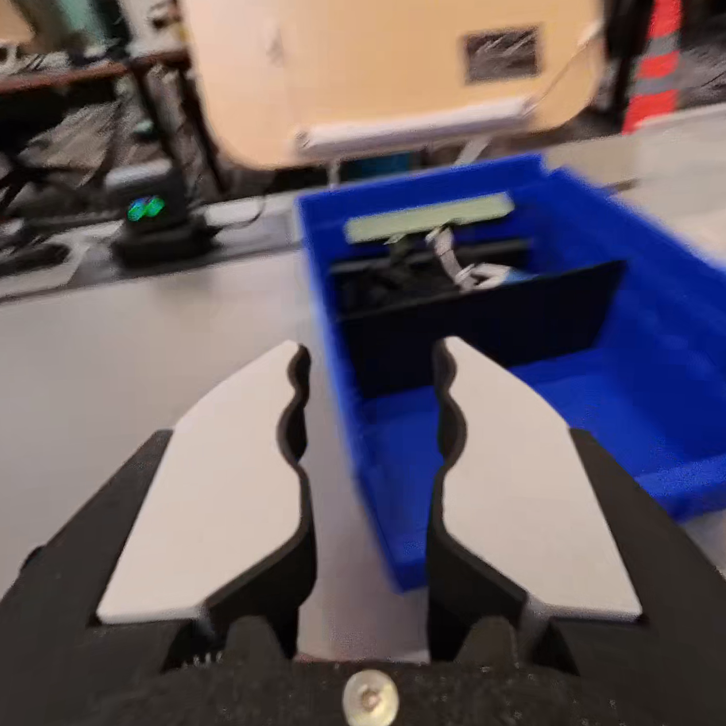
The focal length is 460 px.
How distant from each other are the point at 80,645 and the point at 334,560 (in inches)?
8.07

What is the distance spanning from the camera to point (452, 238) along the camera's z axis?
1.267 ft

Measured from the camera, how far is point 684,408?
0.875ft

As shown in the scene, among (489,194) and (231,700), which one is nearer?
(231,700)

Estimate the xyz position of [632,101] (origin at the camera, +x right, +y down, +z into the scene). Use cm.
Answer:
(96.5, -92.8, 165.8)

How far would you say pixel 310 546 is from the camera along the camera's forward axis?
72 millimetres

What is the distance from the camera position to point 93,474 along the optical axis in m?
0.314

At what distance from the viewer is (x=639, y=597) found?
6.0cm

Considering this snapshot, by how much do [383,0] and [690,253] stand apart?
1.054ft

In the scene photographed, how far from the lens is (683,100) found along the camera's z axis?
2.909m

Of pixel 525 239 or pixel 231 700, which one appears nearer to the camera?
pixel 231 700

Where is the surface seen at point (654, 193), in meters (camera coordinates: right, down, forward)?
(0.267, -0.153, 0.419)

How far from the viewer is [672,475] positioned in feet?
0.669

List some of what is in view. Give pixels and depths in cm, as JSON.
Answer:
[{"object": "grey hub bar", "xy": [429, 216], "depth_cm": 38.2}, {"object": "blue bin", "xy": [662, 401], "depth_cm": 28.2}, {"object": "orange cone", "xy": [656, 61], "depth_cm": 156.6}, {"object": "black divider", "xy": [483, 323], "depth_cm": 30.8}]

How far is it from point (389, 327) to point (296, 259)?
9.95 inches

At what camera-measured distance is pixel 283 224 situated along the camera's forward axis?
0.587m

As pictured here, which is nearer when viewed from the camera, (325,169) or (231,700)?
(231,700)

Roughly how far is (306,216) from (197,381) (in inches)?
6.32
